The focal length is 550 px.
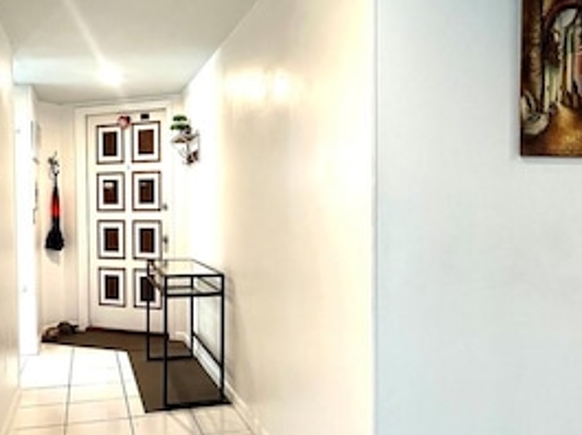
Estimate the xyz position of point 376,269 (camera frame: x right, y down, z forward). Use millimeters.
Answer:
(267, 171, 1840)

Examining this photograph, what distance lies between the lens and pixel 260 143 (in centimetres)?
298

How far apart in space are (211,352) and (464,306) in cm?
260

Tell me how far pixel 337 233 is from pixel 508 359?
2.43ft

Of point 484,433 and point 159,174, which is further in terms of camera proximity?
point 159,174

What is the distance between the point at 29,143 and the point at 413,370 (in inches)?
151

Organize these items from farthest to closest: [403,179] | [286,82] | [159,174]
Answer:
[159,174]
[286,82]
[403,179]

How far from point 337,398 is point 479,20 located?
56.2 inches

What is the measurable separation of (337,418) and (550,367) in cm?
79

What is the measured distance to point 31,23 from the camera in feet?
10.1

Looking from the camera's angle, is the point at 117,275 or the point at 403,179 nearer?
the point at 403,179

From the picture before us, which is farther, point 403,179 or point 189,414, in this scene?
point 189,414

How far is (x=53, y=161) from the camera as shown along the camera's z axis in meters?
5.45

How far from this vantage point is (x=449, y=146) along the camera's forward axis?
1.93m

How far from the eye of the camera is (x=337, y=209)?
2.06m

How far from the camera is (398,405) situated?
73.9 inches

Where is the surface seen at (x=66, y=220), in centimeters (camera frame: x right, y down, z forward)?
(-237, 4, 553)

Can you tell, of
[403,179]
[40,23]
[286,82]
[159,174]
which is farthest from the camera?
[159,174]

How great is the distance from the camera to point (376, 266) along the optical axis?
6.04 ft

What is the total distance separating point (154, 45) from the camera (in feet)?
12.0

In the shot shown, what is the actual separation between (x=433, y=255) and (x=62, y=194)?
15.1 ft

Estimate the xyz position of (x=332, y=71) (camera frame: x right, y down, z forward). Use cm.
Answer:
(14, -55, 211)

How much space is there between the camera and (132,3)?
287 cm
